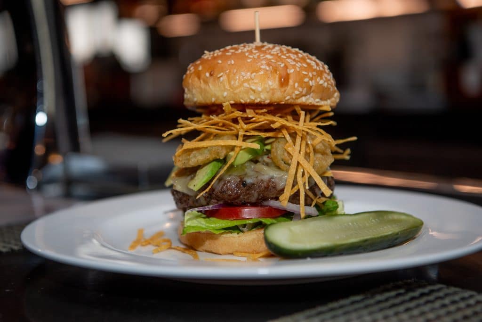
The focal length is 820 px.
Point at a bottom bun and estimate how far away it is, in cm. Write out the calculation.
Position in the image: (225, 242)
Opposite edges: (179, 239), (265, 243)
Span in the image = √((265 − 179)² + (243 − 239)²) = 86 px
Real span ≈ 5.9 cm
Depth = focal length × real span / span in the image = 820 × 5.9 / 86 = 56.3 cm
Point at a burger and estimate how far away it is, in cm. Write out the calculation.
Position in the image: (254, 145)
Opposite edges: (220, 252), (284, 46)
Span in the image = √((284 − 220)² + (252 − 46)²) = 216 px
Real span ≈ 14.9 cm
Depth = focal length × real span / span in the image = 820 × 14.9 / 216 = 56.6 cm
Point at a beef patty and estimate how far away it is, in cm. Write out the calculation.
Position in the image: (243, 193)
Opposite edges: (174, 197), (333, 185)
Span in the image = √((333 − 174)² + (197 − 185)²) = 159 px
Real span ≈ 11.0 cm
Depth = focal length × real span / span in the image = 820 × 11.0 / 159 = 56.7 cm
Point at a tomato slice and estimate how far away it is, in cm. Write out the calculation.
Position in the image: (245, 212)
Opposite edges: (204, 213), (286, 211)
Span in the image = √((286 − 204)² + (213 − 211)²) = 82 px
Real span ≈ 5.7 cm
Depth = focal length × real span / span in the image = 820 × 5.7 / 82 = 57.0 cm
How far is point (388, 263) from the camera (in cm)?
43.0
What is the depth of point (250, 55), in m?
0.57
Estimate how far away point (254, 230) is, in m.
0.56
